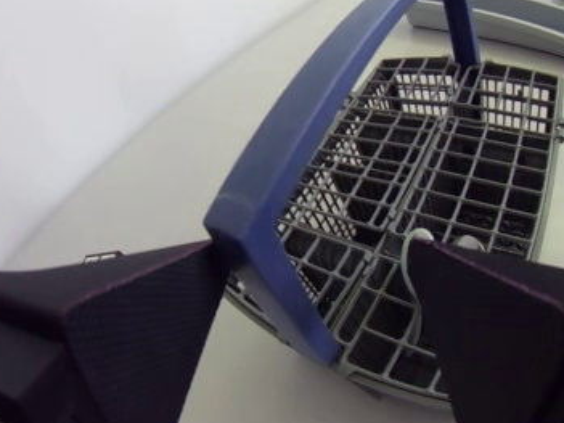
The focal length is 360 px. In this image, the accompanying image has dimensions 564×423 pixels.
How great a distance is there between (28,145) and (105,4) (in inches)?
11.31

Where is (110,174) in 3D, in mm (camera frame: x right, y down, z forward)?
(-306, -56, 595)

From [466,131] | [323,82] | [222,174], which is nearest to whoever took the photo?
[323,82]

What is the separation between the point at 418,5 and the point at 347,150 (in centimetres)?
39.6

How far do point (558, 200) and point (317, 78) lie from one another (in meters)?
0.27

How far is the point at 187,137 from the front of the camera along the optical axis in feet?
1.84

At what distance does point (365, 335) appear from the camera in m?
0.15

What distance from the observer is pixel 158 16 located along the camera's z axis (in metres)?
0.58

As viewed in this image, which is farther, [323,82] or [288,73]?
[288,73]

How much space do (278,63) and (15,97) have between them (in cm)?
48.4

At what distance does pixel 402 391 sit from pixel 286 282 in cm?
7.1

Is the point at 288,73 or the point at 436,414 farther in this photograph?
the point at 288,73

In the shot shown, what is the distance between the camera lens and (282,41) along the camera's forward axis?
664 millimetres

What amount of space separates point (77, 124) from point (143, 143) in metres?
0.14

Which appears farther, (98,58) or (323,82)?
(98,58)

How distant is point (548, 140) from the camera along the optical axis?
15.5 cm

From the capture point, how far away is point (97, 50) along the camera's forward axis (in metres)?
0.55

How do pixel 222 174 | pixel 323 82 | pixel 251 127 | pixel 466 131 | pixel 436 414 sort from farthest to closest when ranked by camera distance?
pixel 251 127 > pixel 222 174 > pixel 436 414 > pixel 466 131 > pixel 323 82

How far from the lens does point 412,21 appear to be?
50.3 centimetres

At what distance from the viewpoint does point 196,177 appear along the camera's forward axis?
48.0cm

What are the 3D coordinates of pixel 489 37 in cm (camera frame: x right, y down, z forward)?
(29.4, -24.0, 41.4)

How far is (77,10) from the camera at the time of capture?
19.26 inches

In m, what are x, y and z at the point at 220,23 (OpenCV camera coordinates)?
(-0.133, -0.376, 0.664)
